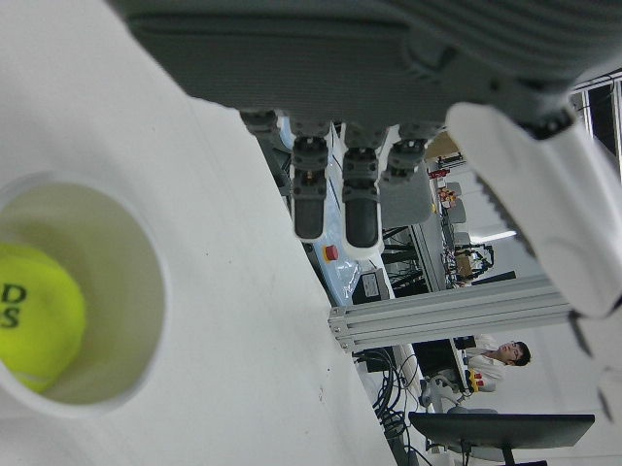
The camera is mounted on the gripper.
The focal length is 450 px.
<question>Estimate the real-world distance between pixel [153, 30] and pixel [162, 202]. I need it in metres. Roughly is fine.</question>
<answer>0.31 meters</answer>
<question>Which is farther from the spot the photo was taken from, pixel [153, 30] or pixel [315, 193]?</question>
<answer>pixel [315, 193]</answer>
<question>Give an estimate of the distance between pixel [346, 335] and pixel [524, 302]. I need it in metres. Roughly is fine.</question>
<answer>0.26 meters</answer>
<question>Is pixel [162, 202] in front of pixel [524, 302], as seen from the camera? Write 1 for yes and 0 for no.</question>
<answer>1</answer>
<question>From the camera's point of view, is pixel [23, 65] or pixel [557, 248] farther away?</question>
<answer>pixel [23, 65]</answer>
